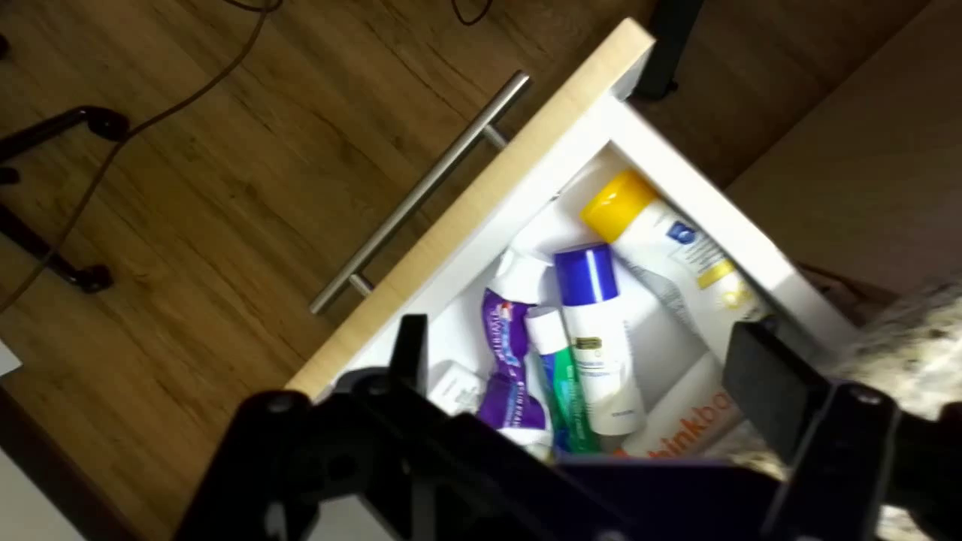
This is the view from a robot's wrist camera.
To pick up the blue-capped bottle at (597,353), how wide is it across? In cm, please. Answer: About 3.6 centimetres.
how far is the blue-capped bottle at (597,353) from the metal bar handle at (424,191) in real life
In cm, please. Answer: Approximately 14.9 centimetres.
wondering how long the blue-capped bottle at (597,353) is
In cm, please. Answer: My estimate is 12.7 centimetres.
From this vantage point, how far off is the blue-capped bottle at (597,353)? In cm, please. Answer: It's roughly 35.0 centimetres from the lens.
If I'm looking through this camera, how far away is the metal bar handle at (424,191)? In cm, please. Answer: 33.3 centimetres or so.
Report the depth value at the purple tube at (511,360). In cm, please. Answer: It's about 37.2 centimetres away.
